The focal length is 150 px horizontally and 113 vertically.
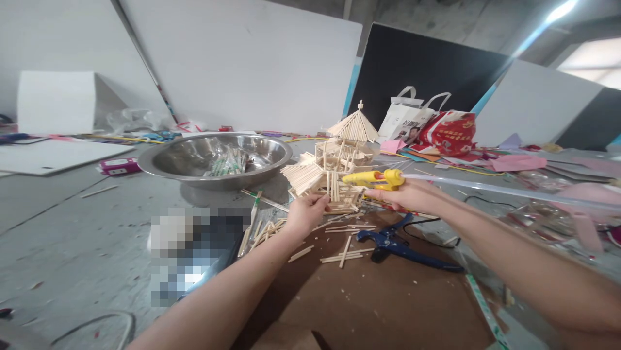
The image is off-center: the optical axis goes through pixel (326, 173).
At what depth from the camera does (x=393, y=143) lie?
0.789 meters

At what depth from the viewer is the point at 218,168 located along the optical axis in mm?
407

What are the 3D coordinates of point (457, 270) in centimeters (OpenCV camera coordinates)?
(23.7, 23.3, 27.9)

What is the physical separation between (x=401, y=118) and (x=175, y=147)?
0.882 meters

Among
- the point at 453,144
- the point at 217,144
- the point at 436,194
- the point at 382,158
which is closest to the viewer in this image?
the point at 436,194

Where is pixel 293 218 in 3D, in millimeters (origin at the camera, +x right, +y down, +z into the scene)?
(-52, 94, 240)

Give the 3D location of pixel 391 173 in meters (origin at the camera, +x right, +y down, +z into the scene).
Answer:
(0.087, -0.001, 0.207)

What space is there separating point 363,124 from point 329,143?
136 millimetres

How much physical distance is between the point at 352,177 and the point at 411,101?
86.6 centimetres

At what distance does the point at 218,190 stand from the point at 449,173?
858mm

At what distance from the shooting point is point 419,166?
68.2cm

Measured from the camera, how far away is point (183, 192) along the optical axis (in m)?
0.379

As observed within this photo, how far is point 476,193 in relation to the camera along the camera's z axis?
0.540m

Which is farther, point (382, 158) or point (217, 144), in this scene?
point (382, 158)

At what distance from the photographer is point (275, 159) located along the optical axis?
1.582 ft

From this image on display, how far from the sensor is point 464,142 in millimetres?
776

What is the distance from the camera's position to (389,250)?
29.5 cm

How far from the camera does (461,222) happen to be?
0.611 feet

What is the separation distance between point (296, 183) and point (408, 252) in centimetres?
28.3

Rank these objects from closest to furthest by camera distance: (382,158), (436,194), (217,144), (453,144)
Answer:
(436,194), (217,144), (382,158), (453,144)

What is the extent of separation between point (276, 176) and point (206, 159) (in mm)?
194

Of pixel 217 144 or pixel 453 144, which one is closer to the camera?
pixel 217 144
